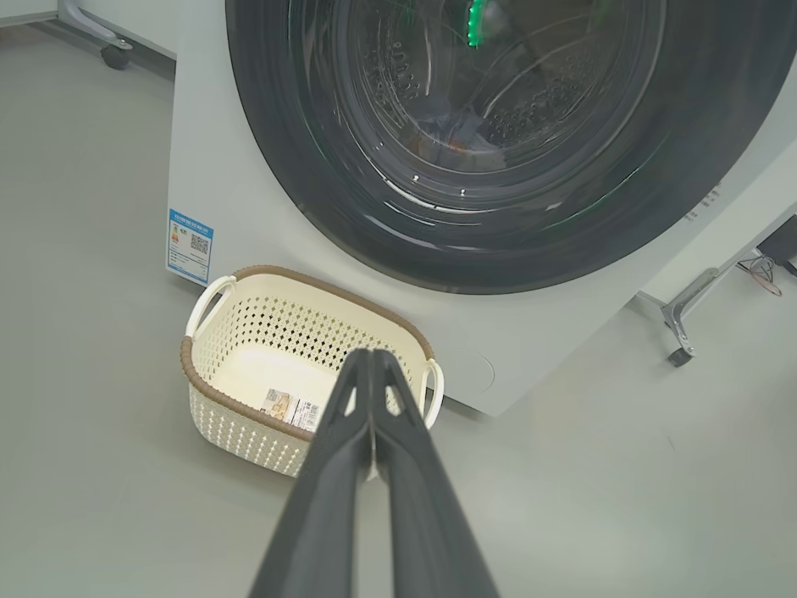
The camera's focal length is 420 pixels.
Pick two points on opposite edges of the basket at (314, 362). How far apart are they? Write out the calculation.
Real span ≈ 24.2 cm
Edges: (271, 468), (344, 291)
Span in pixels = √((344 − 271)² + (468 − 291)²) = 191 px
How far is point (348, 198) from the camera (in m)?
0.456
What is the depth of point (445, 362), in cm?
63.3
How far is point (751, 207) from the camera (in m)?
0.991
